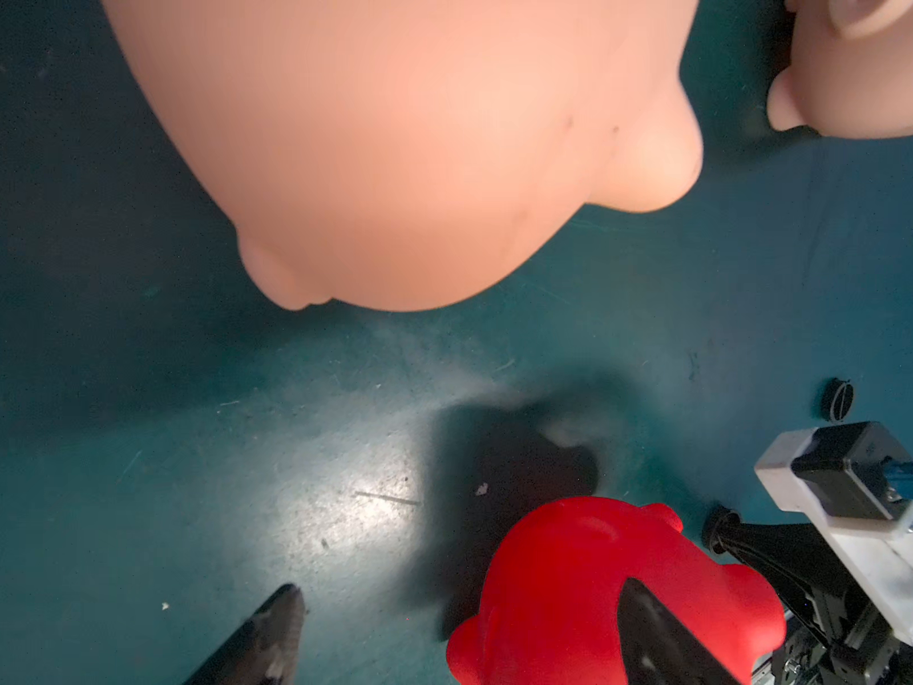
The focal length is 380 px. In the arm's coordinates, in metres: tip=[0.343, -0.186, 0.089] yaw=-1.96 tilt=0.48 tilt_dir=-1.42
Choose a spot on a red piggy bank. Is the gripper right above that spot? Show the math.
Red piggy bank: at (541, 636)
Where the gripper would land: (385, 447)
Offset right in the picture: about 0.037 m
Offset up in the picture: about -0.048 m
Picture right, in the arm's axes = (cos(yaw), sin(yaw)) = (cos(-1.96), sin(-1.96)) = (-0.379, -0.925)
Picture up, in the arm's axes = (-sin(yaw), cos(yaw)) = (0.925, -0.379)
Move = offset right * picture right + offset up * picture up = 0.037 * (-0.379, -0.925) + (-0.048) * (0.925, -0.379) = (-0.058, -0.016) m
New position = tip + move = (0.343, -0.186) + (-0.058, -0.016) = (0.285, -0.202) m
Distance to move = sqrt((-0.058)^2 + (-0.016)^2) = 0.060 m
Lined up (within 0.02 m)? 0.060 >= 0.02, so no
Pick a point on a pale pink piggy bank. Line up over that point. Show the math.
Pale pink piggy bank: at (899, 67)
Where the gripper would land: (385, 447)
Offset right in the picture: about 0.202 m
Offset up in the picture: about 0.142 m
Picture right, in the arm's axes = (cos(yaw), sin(yaw)) = (cos(-1.96), sin(-1.96)) = (-0.379, -0.925)
Picture up, in the arm's axes = (-sin(yaw), cos(yaw)) = (0.925, -0.379)
Move = offset right * picture right + offset up * picture up = 0.202 * (-0.379, -0.925) + 0.142 * (0.925, -0.379) = (0.055, -0.241) m
New position = tip + move = (0.343, -0.186) + (0.055, -0.241) = (0.398, -0.427) m
Distance to move = sqrt(0.055^2 + (-0.241)^2) = 0.247 m
Lined up already (within 0.02 m)? 0.247 >= 0.02, so no
